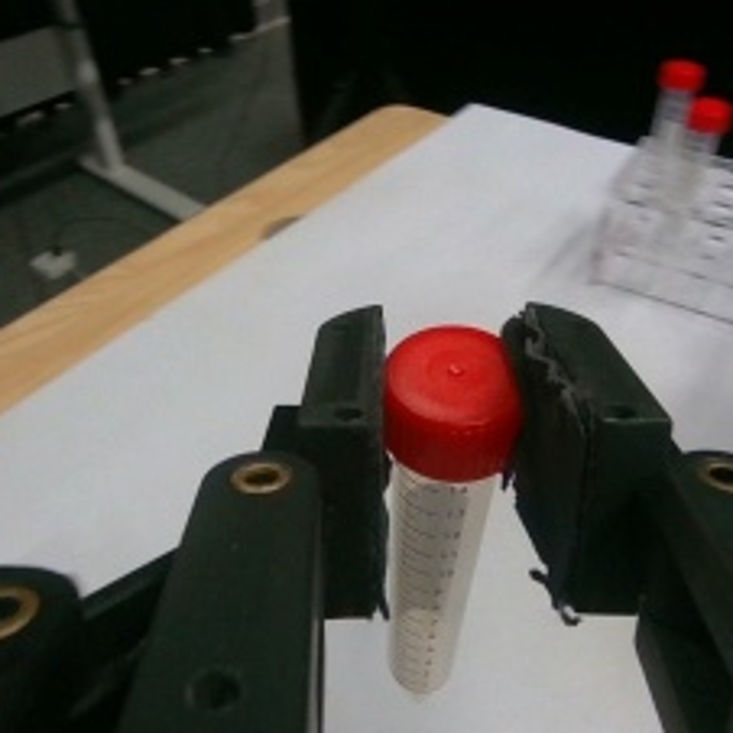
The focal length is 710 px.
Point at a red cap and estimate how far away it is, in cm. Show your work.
Pixel: (449, 381)
Endpoints: (454, 329), (454, 481)
Span in pixels = 481 - 329 = 152 px
Physical span ≈ 2.1 cm
Distance = focal length * physical span / span in pixels = 710 * 2.1 / 152 = 9.8 cm
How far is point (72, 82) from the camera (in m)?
1.66
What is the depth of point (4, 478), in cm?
35.7
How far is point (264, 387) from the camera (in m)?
0.40
